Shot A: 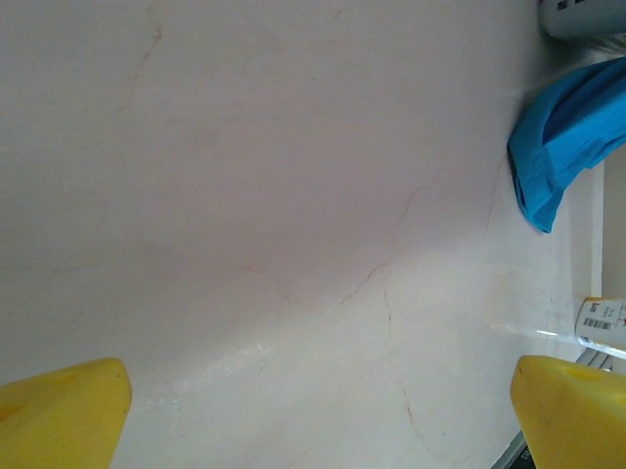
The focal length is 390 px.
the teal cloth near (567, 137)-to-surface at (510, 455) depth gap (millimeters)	54
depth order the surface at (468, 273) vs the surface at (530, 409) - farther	surface at (468, 273)
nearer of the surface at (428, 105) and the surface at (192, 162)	surface at (192, 162)
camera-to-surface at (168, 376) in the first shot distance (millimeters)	150
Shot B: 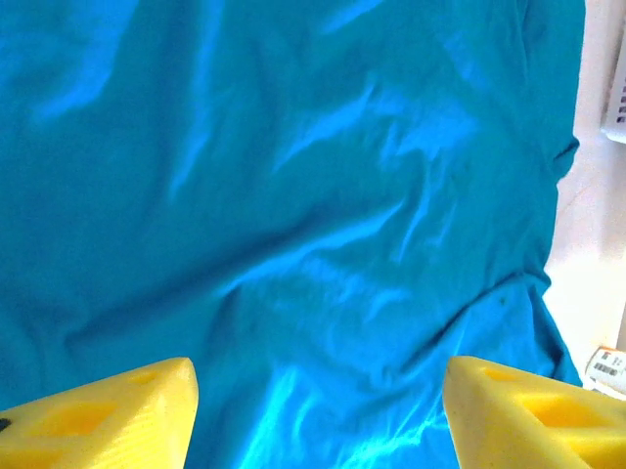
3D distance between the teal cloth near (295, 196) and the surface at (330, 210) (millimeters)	27
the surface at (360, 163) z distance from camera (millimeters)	243
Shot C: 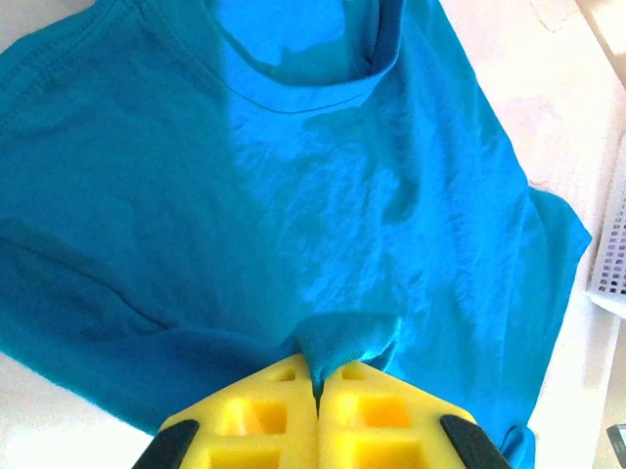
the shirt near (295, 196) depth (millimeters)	239
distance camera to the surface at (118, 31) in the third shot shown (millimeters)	170
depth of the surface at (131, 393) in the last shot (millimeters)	143
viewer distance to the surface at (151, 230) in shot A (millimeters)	142
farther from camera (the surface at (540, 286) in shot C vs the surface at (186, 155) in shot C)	surface at (540, 286) in shot C
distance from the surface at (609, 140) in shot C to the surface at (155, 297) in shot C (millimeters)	664
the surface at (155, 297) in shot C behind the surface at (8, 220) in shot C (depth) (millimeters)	44
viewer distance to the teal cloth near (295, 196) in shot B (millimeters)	220
